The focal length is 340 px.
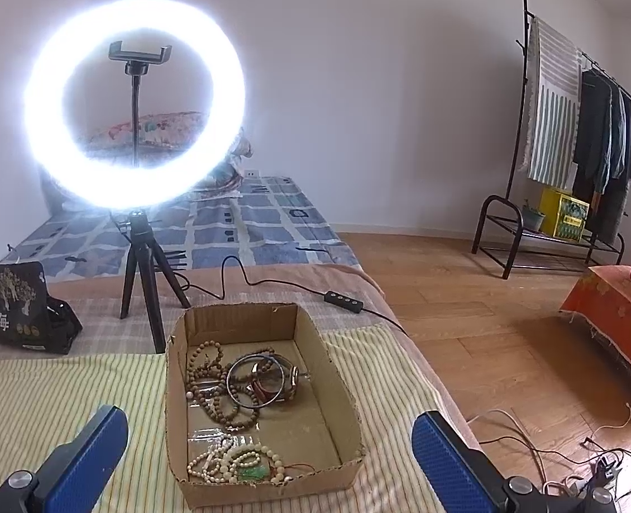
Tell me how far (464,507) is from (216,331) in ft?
1.416

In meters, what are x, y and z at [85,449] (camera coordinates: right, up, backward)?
(-0.061, -0.050, -0.066)

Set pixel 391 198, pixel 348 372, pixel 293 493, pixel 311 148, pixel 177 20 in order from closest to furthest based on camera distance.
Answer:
pixel 293 493, pixel 177 20, pixel 348 372, pixel 311 148, pixel 391 198

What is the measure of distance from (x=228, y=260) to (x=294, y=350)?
14.10 inches

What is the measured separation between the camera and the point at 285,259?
0.795m

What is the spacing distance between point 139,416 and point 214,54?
43.2 cm

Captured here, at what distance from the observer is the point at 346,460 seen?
0.296m

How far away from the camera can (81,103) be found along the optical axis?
3.989 ft

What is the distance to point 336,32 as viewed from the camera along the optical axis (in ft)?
4.886

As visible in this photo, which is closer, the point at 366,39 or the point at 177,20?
the point at 177,20

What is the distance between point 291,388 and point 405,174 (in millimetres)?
1741

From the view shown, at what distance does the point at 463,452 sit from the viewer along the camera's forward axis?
76 mm

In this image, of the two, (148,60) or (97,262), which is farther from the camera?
(97,262)

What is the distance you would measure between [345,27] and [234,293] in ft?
5.134

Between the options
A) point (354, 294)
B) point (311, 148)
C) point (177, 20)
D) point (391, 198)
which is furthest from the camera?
point (391, 198)

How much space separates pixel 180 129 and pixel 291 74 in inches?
29.60

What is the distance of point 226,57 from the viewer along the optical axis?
0.344 metres

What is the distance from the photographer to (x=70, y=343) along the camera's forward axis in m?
0.414

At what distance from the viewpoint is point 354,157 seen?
1.806 meters

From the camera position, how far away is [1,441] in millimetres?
230

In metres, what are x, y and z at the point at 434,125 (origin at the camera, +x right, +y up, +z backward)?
(0.698, 0.765, -1.803)

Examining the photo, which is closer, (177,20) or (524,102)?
(177,20)

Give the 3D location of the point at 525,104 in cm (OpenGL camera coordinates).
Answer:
(117.1, 86.8, -150.4)
